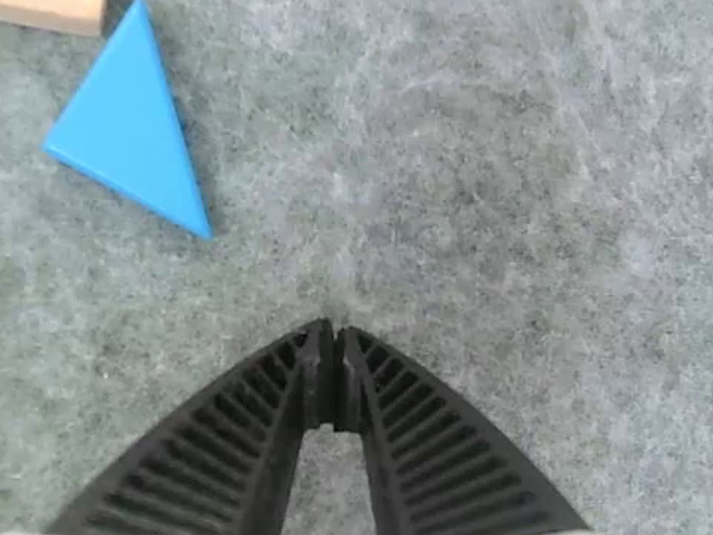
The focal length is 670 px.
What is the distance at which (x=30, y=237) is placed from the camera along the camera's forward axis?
0.427 feet

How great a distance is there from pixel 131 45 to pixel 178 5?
0.76 inches

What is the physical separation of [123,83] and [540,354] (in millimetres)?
114

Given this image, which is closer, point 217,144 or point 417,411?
point 417,411

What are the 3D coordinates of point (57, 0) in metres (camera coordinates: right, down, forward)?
(-0.057, -0.051, 0.127)

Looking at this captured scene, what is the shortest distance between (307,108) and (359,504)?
0.289 ft

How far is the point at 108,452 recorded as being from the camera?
13.4 centimetres

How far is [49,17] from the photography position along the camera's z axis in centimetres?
12.9

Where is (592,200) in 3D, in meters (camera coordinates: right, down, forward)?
(0.062, -0.017, 0.175)

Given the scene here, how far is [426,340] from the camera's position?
0.158m

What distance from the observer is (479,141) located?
6.48 inches

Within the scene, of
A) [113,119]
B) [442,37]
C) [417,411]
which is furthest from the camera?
[442,37]

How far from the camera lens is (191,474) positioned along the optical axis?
9.1cm

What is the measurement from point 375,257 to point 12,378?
0.077m

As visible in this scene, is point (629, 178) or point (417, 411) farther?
point (629, 178)

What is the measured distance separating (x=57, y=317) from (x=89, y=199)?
24mm

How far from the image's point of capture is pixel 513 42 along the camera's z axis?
0.554 ft

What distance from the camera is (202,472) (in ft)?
0.310

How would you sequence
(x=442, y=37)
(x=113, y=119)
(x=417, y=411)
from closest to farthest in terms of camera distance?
(x=417, y=411)
(x=113, y=119)
(x=442, y=37)

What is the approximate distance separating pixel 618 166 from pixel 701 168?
2.8 cm

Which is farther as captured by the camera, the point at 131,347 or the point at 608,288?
the point at 608,288

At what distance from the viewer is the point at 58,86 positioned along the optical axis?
0.437 ft

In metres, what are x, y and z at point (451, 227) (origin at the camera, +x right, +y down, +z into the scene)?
(0.023, -0.010, 0.161)
